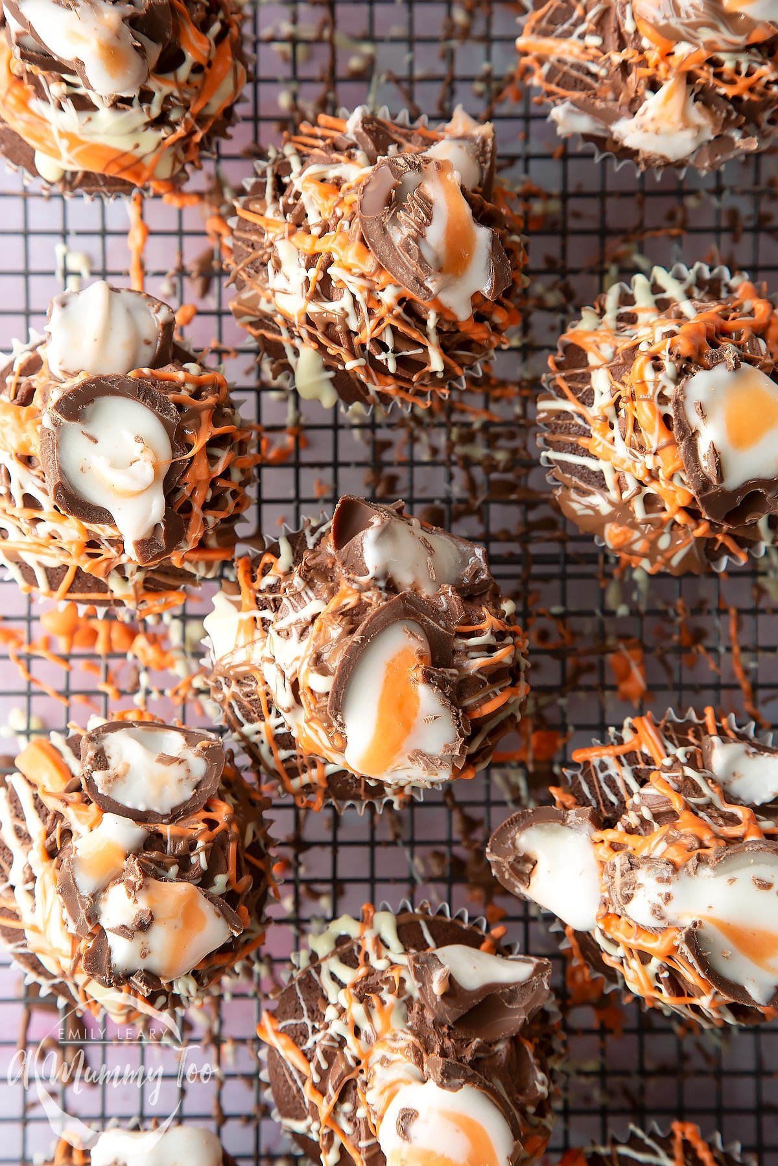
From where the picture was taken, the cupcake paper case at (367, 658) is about 27 cm away.
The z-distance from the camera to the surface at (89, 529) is 29 cm.
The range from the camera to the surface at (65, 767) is 30 cm.
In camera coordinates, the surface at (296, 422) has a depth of 35 cm.
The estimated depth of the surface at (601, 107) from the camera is 30 cm.
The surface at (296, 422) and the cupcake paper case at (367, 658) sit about 10 cm from each other.
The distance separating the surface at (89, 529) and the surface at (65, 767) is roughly 6 cm.
